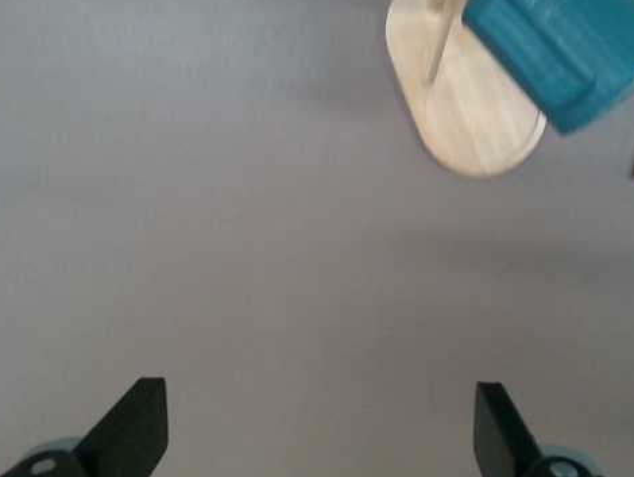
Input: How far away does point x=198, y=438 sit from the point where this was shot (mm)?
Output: 675 mm
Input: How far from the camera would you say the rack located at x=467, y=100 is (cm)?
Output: 52.4 cm
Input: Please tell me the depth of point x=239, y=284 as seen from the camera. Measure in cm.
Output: 61.3 cm
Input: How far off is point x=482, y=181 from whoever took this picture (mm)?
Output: 556 mm
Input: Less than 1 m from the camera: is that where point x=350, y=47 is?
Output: yes
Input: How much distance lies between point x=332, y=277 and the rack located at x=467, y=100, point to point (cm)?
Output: 24.4 cm
